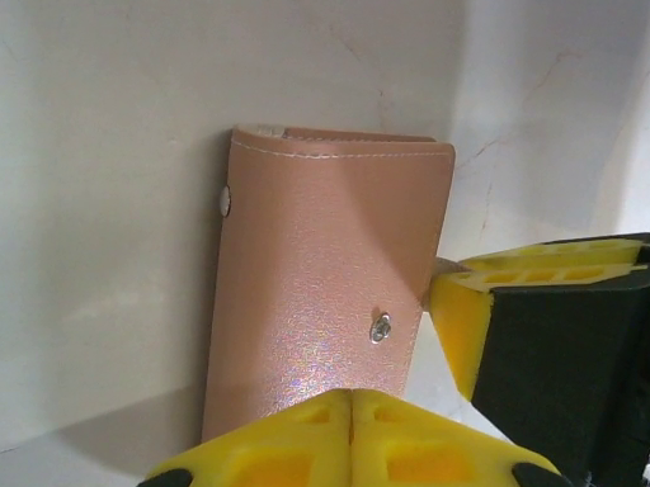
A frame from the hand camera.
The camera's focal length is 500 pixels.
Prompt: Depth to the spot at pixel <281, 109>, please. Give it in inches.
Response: 4.6 in, roughly.

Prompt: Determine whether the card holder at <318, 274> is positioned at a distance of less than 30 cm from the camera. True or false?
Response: True.

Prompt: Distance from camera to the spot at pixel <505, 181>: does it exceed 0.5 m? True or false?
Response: False.

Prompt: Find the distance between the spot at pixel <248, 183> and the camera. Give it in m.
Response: Approximately 0.102 m.

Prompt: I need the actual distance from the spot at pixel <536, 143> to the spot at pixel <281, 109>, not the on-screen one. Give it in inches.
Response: It's about 5.4 in.

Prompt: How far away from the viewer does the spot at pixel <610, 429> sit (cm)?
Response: Looks like 12.6 cm.

